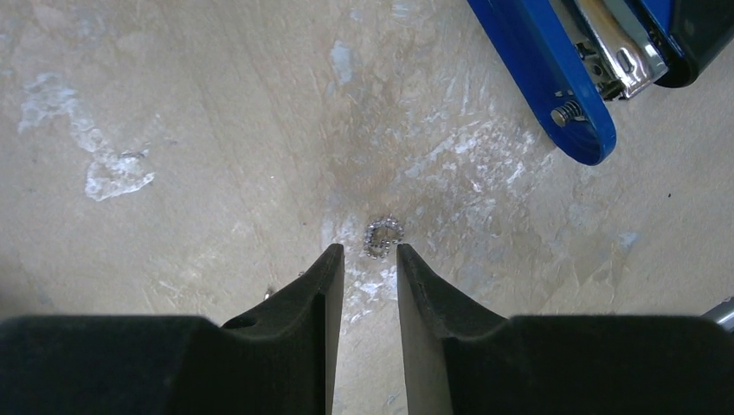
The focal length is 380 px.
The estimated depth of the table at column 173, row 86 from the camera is 15.3cm.
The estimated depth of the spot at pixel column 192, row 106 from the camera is 15.6cm.
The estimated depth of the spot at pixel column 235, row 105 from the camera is 15.5cm.
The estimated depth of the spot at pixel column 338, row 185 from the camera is 16.5cm.
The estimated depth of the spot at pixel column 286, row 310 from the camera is 8.3cm.
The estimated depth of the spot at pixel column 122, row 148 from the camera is 16.1cm.
